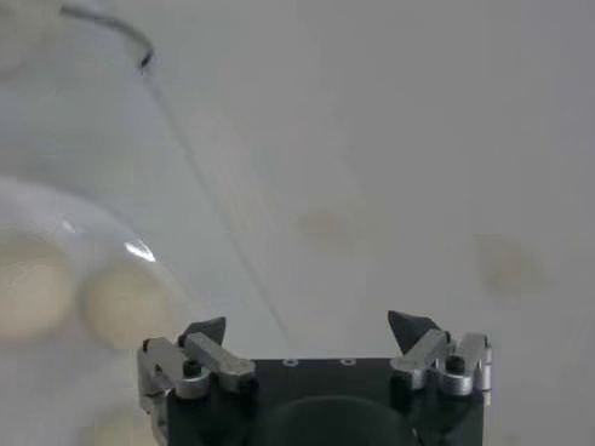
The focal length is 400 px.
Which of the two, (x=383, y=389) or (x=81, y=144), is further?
(x=81, y=144)

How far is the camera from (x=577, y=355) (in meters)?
0.467

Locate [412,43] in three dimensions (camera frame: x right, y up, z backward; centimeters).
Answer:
(13.9, 21.7, -48.6)

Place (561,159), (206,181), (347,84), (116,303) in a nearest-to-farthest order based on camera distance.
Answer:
(116,303)
(561,159)
(347,84)
(206,181)

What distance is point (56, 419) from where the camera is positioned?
0.294 m

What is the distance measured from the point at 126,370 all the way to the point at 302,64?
1.393ft

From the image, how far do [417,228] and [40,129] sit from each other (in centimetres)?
45.4

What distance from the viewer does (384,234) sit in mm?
528

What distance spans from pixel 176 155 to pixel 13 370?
40.4 cm

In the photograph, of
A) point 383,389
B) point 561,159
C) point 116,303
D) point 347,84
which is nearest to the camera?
point 383,389

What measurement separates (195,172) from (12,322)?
362mm

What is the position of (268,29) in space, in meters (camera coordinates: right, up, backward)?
(-0.041, 0.269, -0.561)

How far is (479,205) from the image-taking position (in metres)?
0.482

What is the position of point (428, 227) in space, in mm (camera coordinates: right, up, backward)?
(164, -5, -506)

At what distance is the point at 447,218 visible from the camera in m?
0.496

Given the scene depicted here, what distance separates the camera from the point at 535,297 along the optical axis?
0.473 meters

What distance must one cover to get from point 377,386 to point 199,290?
15.33 inches

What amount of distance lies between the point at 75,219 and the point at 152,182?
6.27 inches

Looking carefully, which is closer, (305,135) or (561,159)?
(561,159)

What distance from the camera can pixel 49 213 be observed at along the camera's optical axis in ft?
1.227

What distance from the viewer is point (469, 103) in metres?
0.471

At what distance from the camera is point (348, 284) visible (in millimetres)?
556

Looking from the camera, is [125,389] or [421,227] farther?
[421,227]
